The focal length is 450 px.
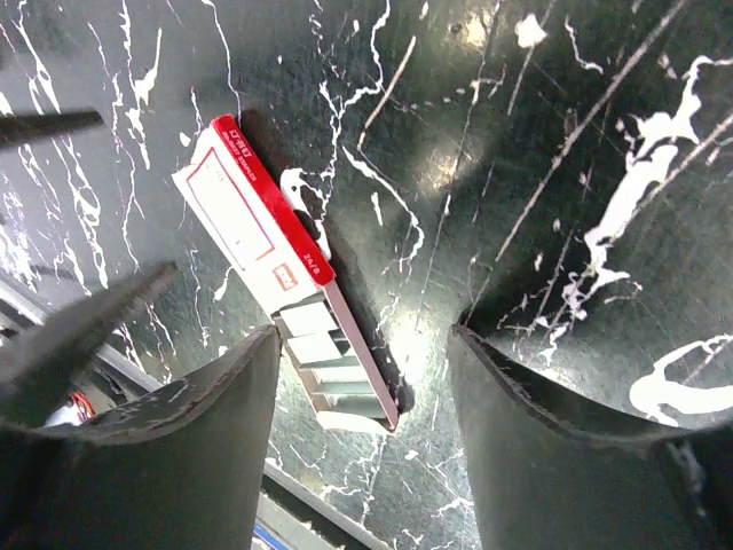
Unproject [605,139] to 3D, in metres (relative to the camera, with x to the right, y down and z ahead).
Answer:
(0.053, -0.032, 0.102)

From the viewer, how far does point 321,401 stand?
0.199 m

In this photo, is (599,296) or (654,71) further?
(599,296)

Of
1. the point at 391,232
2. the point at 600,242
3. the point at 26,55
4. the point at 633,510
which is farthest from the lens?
the point at 26,55

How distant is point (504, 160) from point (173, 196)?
0.499 feet

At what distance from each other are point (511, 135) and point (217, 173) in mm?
103

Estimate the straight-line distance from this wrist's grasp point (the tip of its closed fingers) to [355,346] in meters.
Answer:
0.024

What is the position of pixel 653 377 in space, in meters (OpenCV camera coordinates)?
(0.077, 0.027, 0.122)

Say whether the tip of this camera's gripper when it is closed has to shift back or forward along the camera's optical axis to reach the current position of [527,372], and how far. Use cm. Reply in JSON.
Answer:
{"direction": "back", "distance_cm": 4.9}

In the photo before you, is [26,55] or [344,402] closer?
[344,402]

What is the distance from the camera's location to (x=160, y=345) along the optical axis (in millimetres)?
288

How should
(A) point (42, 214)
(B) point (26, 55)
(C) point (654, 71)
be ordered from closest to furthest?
1. (C) point (654, 71)
2. (B) point (26, 55)
3. (A) point (42, 214)

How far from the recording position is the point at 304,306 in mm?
170

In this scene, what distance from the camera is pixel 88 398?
40.1 cm

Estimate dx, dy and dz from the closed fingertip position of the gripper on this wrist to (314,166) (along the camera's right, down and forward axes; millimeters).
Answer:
(-17, -57, 2)

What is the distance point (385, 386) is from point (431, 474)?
4.9 cm

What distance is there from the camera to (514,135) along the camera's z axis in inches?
4.41

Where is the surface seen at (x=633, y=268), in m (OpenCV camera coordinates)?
(0.066, -0.003, 0.111)

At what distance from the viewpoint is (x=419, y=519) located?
220 millimetres

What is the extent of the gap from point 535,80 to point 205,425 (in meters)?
0.102

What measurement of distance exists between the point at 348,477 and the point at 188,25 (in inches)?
8.49

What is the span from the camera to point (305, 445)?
0.247 meters

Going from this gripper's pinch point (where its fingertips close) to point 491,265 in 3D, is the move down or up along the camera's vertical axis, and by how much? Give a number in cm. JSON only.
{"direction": "up", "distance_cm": 2.4}

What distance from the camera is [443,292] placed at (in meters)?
0.147

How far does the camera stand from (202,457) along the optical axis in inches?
3.13

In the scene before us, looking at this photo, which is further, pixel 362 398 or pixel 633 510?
pixel 362 398

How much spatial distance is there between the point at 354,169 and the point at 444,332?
6.3 centimetres
